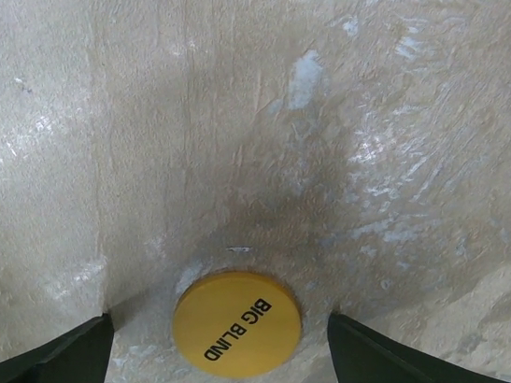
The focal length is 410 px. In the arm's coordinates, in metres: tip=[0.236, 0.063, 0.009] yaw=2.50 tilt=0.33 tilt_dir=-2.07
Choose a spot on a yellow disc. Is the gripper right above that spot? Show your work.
Yellow disc: at (237, 323)
Going straight down, the gripper lands at: (220, 320)
Offset right in the image ≈ 0.006 m
Offset up in the image ≈ 0.000 m
Image right, in the arm's axes = (cos(yaw), sin(yaw)) = (cos(2.50), sin(2.50)) = (-0.801, 0.598)
Image up, in the arm's axes = (-sin(yaw), cos(yaw)) = (-0.598, -0.801)
Move = offset right * image right + offset up * image up = 0.006 * (-0.801, 0.598) + 0.000 * (-0.598, -0.801) = (-0.005, 0.004) m
New position = tip + move = (0.236, 0.063) + (-0.005, 0.004) = (0.231, 0.067) m
Length of the move = sqrt((-0.005)^2 + 0.004^2) = 0.006 m
Lined up (within 0.02 m)? 0.006 < 0.02, so yes
